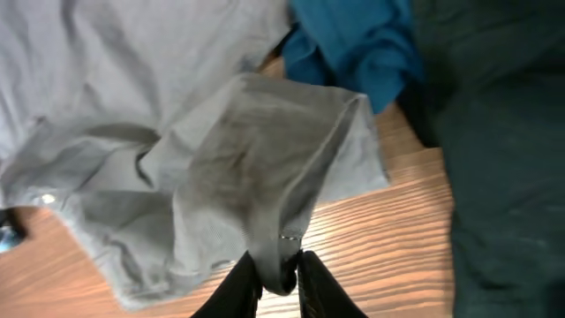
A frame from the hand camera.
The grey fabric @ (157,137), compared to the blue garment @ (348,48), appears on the left side in the image.
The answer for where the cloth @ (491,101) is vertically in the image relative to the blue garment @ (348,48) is down.
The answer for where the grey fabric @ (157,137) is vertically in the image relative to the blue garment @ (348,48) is down.
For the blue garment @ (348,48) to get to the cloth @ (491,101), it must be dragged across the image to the right.
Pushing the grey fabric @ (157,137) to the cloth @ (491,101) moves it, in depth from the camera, closer
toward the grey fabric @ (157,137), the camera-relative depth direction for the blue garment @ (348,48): farther
